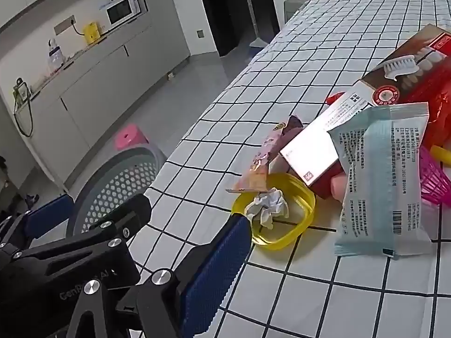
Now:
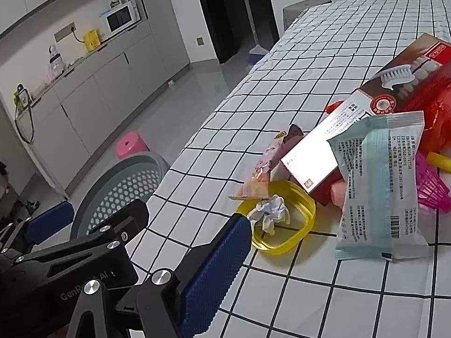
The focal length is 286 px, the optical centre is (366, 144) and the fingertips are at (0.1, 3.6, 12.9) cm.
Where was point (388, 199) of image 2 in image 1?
[390, 193]
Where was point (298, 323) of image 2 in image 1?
[296, 322]
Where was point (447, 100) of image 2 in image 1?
out of view
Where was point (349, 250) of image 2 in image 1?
[349, 246]
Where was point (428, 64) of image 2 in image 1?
[432, 55]
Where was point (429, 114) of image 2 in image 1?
[433, 106]
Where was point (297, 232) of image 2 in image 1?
[296, 227]
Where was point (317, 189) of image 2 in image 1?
[317, 182]
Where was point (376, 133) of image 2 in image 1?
[378, 125]
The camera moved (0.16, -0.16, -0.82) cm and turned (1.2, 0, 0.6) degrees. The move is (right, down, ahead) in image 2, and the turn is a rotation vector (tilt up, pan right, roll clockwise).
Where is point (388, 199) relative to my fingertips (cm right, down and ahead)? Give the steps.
Same point in image 1: (390, 193)
Lens distortion: small
With the camera's turn undone = (390, 193) rotated by (-1.2, 0, -0.6) degrees = (391, 199)
Disparity in x = 391 - 388 = 3 px, too small to triangulate
Depth by eye ~ 20.2 cm
Right of the camera = (x - centre x) * depth / focal length = (388 - 366) * 20.2 / 286 = 1.6 cm
Down from the camera = (y - centre y) * depth / focal length = (199 - 144) * 20.2 / 286 = 3.9 cm
From the fingertips = (right, down, depth) - fingertips = (1.6, 3.9, 20.2) - (0.1, 3.6, 12.9) = (1.5, 0.3, 7.3) cm
Between the fingers? no
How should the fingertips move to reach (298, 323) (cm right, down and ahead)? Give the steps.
Same point in image 1: (296, 322)
Lens distortion: too large to triangulate
Depth by eye ~ 17.9 cm
Right of the camera ~ -5.1 cm
Down from the camera ~ 13.5 cm
From the fingertips = (right, down, depth) - fingertips = (-5.1, 13.5, 17.9) - (0.1, 3.6, 12.9) = (-5.2, 9.9, 5.0) cm
Between the fingers? no
